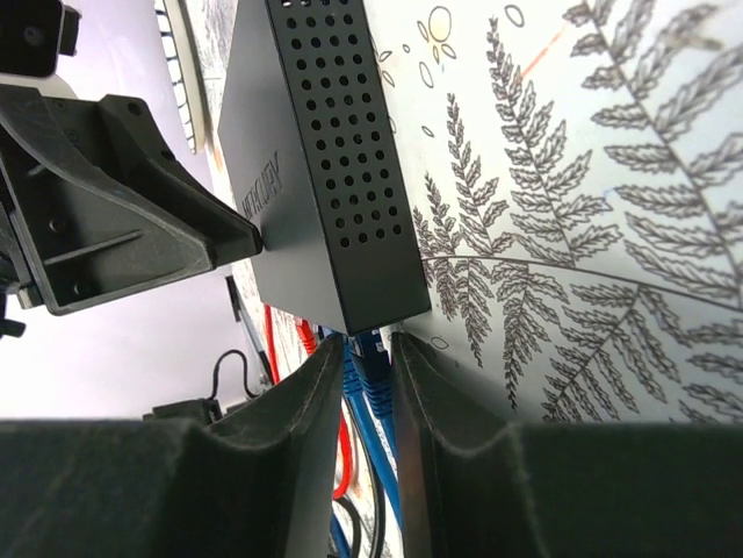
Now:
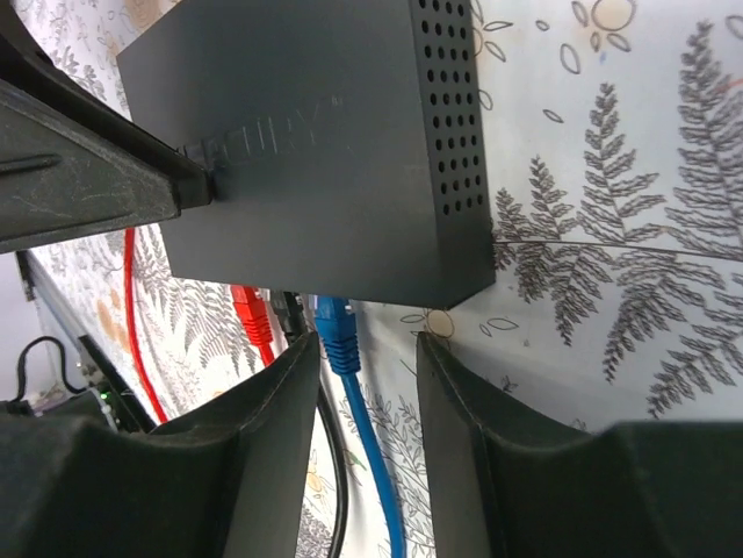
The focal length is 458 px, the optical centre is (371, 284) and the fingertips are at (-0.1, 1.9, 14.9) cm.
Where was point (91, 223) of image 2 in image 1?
[161, 277]
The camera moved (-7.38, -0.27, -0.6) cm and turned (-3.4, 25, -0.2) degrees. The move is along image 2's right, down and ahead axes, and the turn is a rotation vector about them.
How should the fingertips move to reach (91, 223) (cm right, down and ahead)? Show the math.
Match in image 1: (161, 277)
Lens distortion: small
With the camera's turn undone = (161, 277) rotated by (3.4, -25, 0.2) degrees = (-169, 239)
Shift in x = -169 − 91 = -260 px
Pixels from centre = -169 − 371 = -540 px
Depth = (focal length × move right − pixels from centre × move ahead) ÷ shift = (458 × (-7.38) − (-540) × (-0.6)) ÷ (-260) = (-3380.04 − 324) ÷ (-260) = -3704.04 ÷ (-260) = 14.2 cm
Right of the camera = (x − centre x) × depth ÷ focal length = (91 − 371) × 14.2 ÷ 458 = -8.7 cm
Down from the camera = (y − centre y) × depth ÷ focal length = (223 − 284) × 14.2 ÷ 458 = -1.9 cm
Offset = (right, down, depth) − fingertips = (-8.7, -1.9, 14.2) − (-0.1, 1.9, 14.9) = (-8.6, -3.8, -0.7) cm
Between the fingers? no
